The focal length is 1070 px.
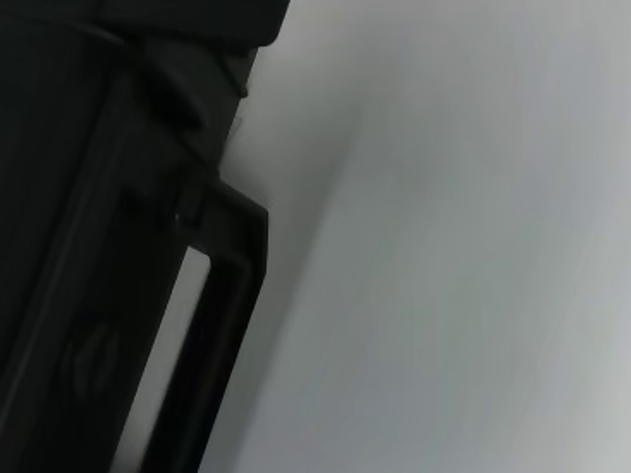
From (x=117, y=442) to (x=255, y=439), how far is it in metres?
0.04

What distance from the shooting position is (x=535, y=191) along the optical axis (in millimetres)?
342

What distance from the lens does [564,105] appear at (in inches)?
13.54

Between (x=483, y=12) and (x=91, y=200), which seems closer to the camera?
(x=91, y=200)

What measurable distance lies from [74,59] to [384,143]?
0.419 feet

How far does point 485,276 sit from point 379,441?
0.203ft

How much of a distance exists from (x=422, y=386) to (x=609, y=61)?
0.387 feet

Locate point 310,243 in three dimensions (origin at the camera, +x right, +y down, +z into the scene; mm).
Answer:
(-2, 2, 345)

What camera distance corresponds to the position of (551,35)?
347 millimetres

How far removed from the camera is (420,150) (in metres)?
0.34

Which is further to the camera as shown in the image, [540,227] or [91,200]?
[540,227]

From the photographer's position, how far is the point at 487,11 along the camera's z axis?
0.35m

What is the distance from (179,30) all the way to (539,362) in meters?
0.16

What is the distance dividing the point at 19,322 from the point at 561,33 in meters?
0.20

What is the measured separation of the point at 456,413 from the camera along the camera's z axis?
0.34 meters

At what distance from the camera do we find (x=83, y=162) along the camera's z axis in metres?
0.25

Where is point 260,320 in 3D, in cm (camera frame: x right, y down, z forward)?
(-1.8, 2.7, 34.4)

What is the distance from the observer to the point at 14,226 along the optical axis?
243 millimetres

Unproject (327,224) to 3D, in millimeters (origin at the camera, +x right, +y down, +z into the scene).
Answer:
(4, -4, 345)

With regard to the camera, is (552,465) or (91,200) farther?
(552,465)

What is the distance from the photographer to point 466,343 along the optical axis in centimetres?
33.8
